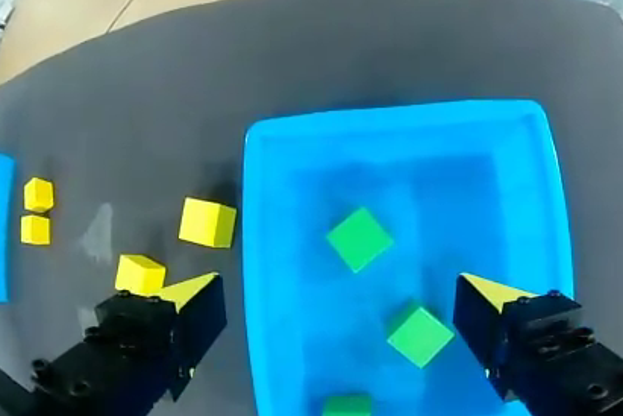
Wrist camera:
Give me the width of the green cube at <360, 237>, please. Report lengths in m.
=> 0.029 m
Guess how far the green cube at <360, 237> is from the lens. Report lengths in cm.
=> 18.3 cm
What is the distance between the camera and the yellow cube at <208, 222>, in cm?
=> 20.1 cm
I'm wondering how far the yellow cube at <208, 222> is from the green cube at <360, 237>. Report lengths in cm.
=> 10.4 cm
